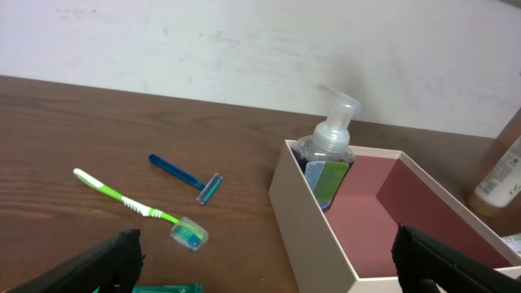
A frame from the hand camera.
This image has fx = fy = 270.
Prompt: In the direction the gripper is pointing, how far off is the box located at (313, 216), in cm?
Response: 13.1 cm.

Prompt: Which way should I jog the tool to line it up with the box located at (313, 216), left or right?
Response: The box located at (313, 216)? right.

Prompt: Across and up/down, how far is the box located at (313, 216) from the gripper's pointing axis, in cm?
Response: It's 5.0 cm to the right and 10.1 cm down.

